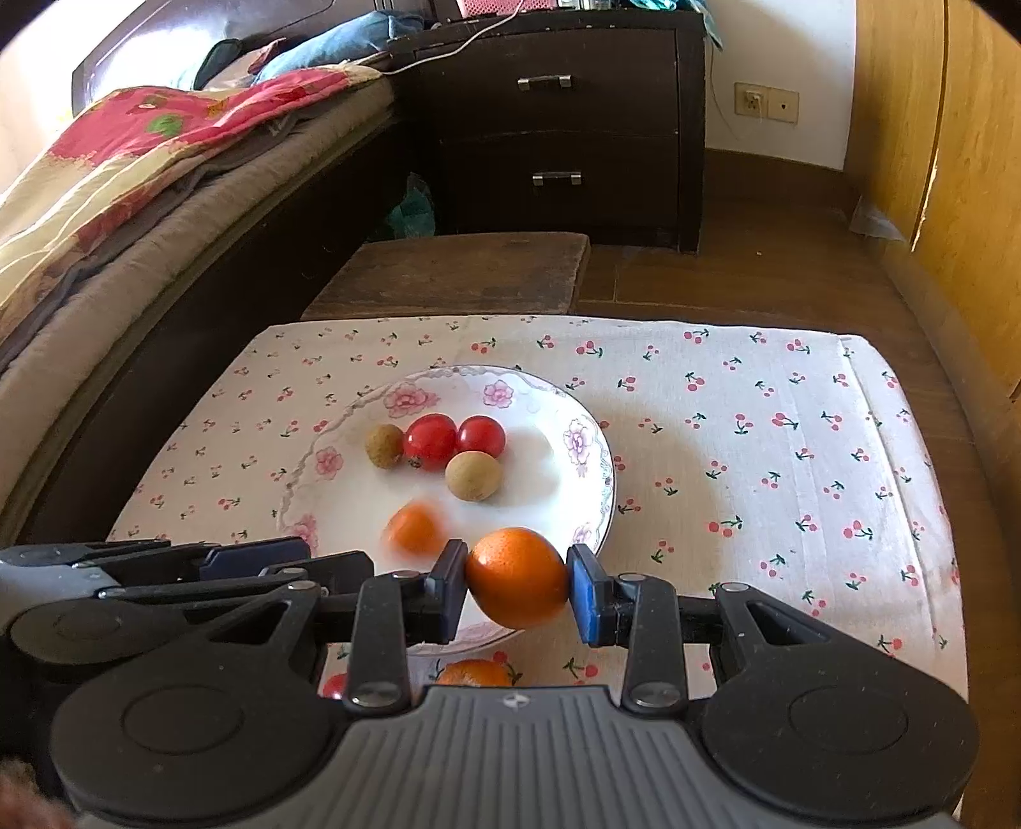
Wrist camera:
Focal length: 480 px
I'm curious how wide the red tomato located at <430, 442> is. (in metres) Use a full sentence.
The real width of the red tomato located at <430, 442> is roughly 0.031m.

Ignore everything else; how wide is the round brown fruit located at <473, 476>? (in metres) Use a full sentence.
The true width of the round brown fruit located at <473, 476> is 0.031m.

